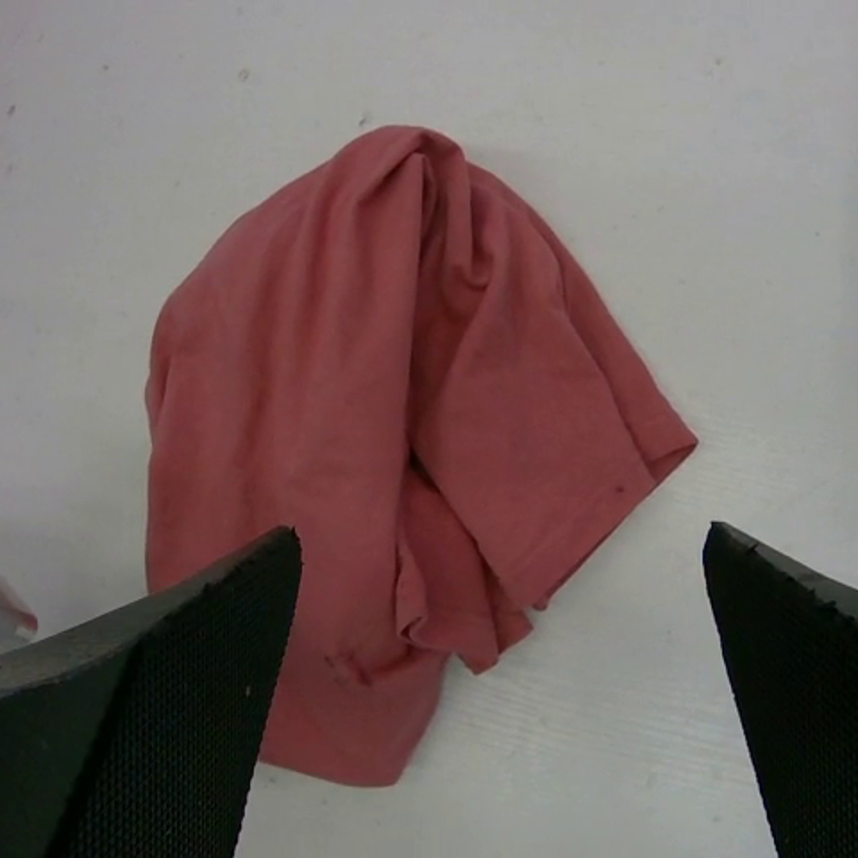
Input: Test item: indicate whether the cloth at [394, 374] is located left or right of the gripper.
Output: left
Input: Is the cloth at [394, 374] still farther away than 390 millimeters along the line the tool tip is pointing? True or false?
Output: false
